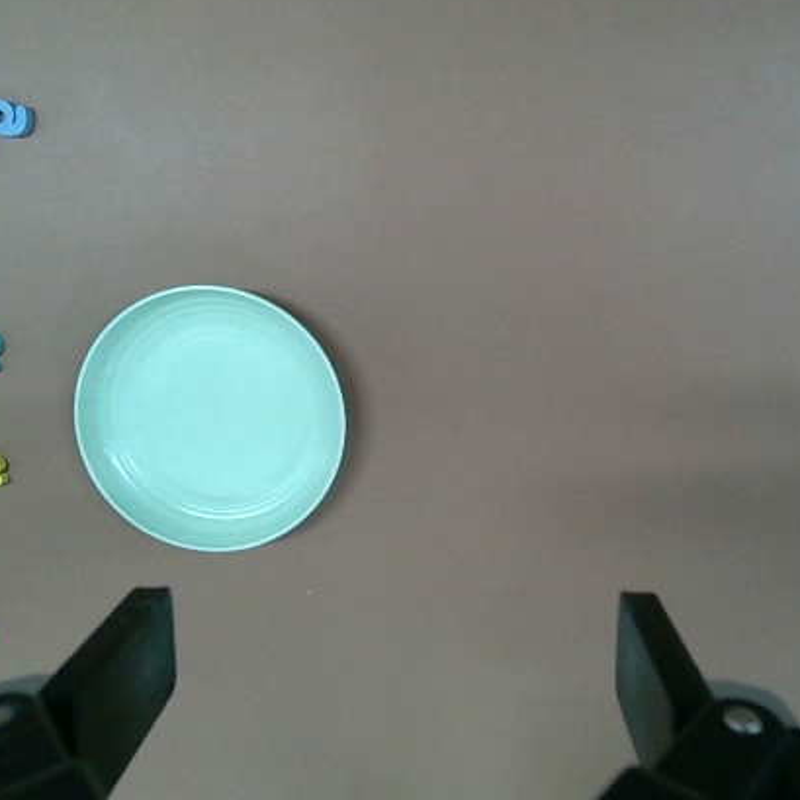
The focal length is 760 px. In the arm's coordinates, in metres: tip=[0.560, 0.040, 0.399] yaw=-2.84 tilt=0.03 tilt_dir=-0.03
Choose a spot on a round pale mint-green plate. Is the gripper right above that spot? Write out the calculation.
Round pale mint-green plate: pixel (210, 427)
Spot straight below the gripper: (450, 357)
Error right in the picture ~ -0.181 m
Error up in the picture ~ -0.051 m
Picture right, in the arm's axes = (cos(yaw), sin(yaw)) = (cos(-2.84), sin(-2.84)) = (-0.955, -0.297)
Picture up, in the arm's axes = (-sin(yaw), cos(yaw)) = (0.297, -0.955)
Move = error right * picture right + error up * picture up = -0.181 * (-0.955, -0.297) + (-0.051) * (0.297, -0.955) = (0.158, 0.102) m
Target = tip + move = (0.560, 0.040) + (0.158, 0.102) = (0.718, 0.142) m
Distance to move = sqrt(0.158**2 + 0.102**2) = 0.188 m
Lined up (within 0.02 m)? 0.188 >= 0.02, so no
